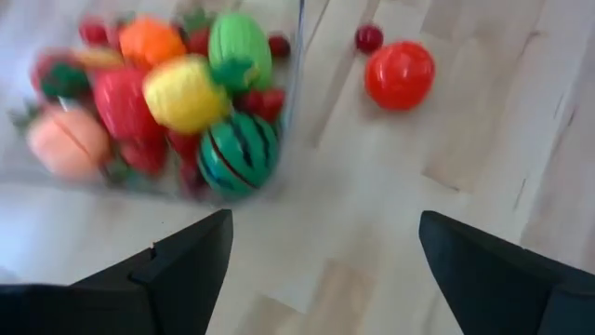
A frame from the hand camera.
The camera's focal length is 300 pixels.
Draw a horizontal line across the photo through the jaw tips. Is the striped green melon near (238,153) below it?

nope

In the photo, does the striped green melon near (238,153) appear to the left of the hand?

yep

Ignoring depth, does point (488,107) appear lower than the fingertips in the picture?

nope

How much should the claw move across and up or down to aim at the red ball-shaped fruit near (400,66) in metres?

right 0.064 metres and up 0.052 metres

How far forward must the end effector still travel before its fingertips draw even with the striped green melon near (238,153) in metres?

roughly 0.097 metres

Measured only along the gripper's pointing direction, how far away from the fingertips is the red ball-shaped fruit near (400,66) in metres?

roughly 0.140 metres

